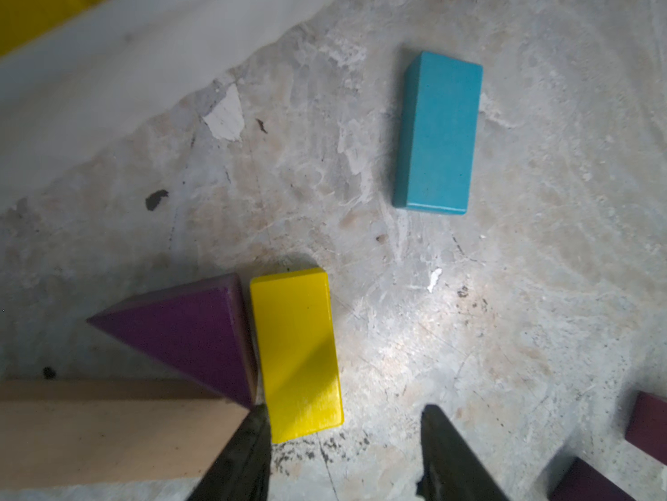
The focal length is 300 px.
Input: What left/right and up/down correction puts the purple wedge at 185,338 dead ahead of the jaws? No need to be exact.
Output: Left 5 cm; up 2 cm
Input: Say whether the arm needs to shift left or right to align with the tan bar at 96,430.
Output: Left
Input: what is distance of the purple wedge at 185,338 to the camera
No need to be exact.
Output: 10 cm
